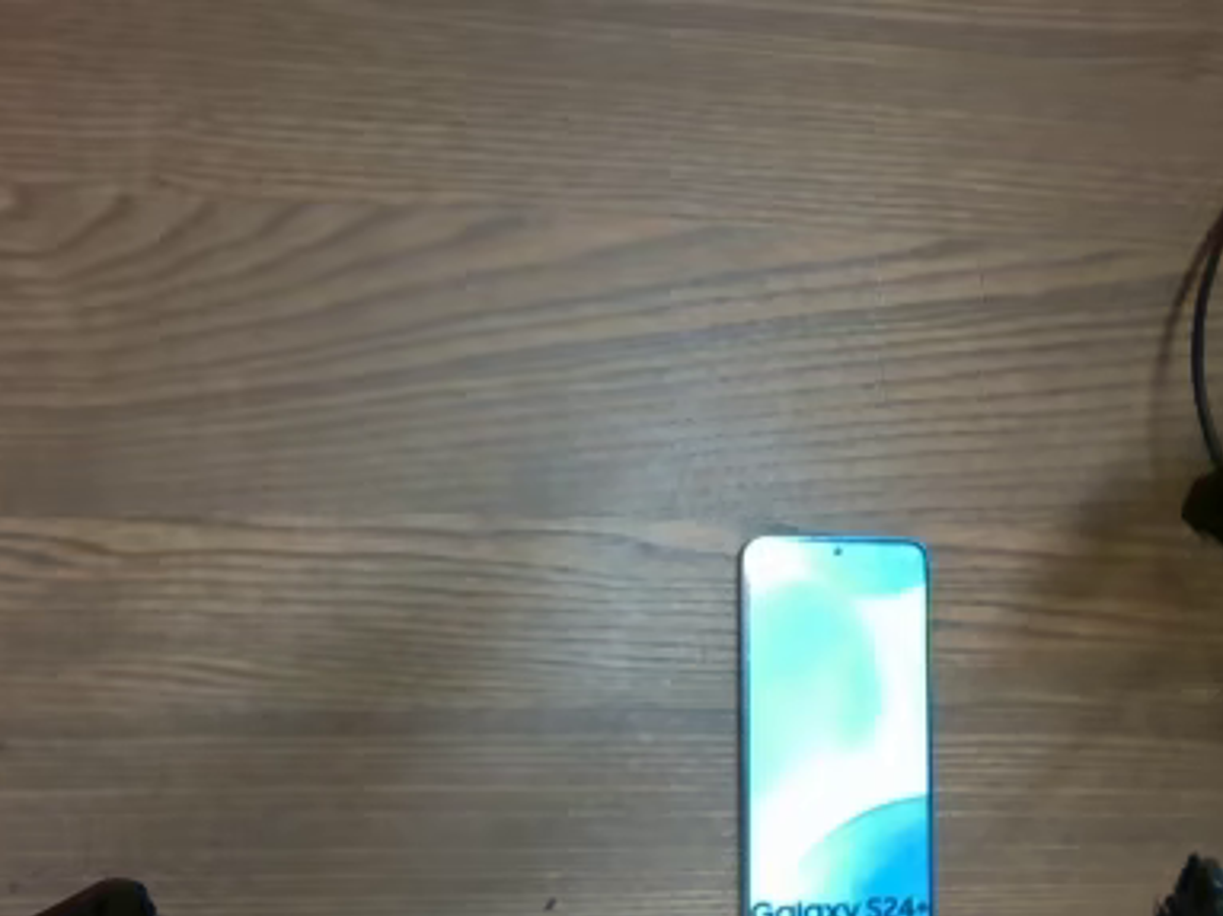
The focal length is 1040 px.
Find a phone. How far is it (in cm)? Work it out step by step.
Position in the image: (838, 687)
Opposite edges: (746, 742), (931, 740)
Size in pixels = √((931 − 746)² + (742 − 740)²) = 185 px
Physical size ≈ 7.3 cm
Distance = focal length × physical size / size in pixels = 1040 × 7.3 / 185 = 41.0 cm
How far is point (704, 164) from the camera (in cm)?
41.6
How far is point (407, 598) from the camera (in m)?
0.390
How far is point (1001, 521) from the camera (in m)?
0.427
